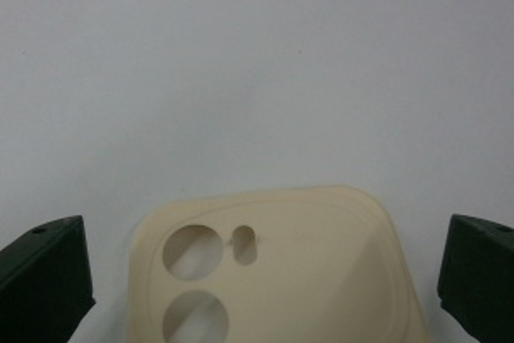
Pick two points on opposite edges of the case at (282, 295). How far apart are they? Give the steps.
Real size: about 8.1 cm
Endpoints: (130, 295), (415, 295)
Size in the image = 415 - 130 = 285 px
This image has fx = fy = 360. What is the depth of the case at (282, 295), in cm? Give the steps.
Depth = focal length * real size / size in the image = 360 * 8.1 / 285 = 10.2 cm
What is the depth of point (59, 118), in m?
0.15
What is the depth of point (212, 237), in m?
0.12
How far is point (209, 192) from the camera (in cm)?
13.1
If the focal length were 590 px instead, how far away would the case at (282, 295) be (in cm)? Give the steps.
Depth = focal length * real size / size in the image = 590 * 8.1 / 285 = 16.8 cm
